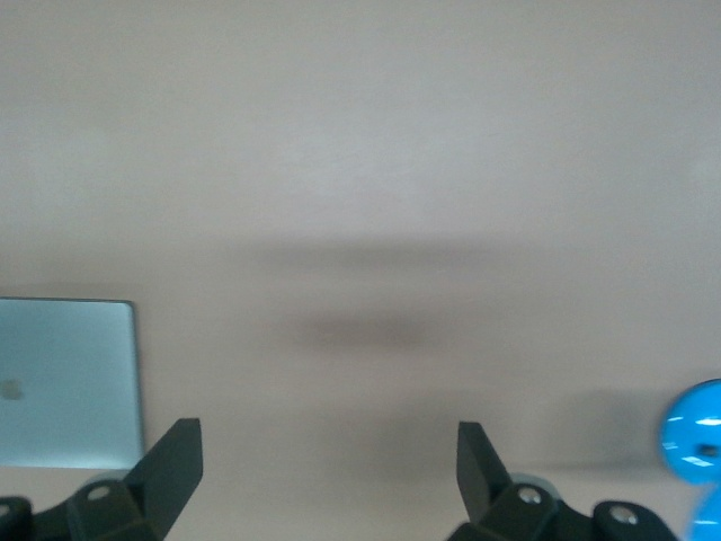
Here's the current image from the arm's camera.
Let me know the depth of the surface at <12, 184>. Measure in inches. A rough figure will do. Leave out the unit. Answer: 19
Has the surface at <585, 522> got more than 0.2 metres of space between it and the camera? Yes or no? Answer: No
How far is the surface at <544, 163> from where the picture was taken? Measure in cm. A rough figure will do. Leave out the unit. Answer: 47
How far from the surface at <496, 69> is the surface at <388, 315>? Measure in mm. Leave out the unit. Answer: 290
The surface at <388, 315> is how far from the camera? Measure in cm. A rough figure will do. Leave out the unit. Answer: 50
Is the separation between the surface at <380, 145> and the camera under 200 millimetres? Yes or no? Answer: No
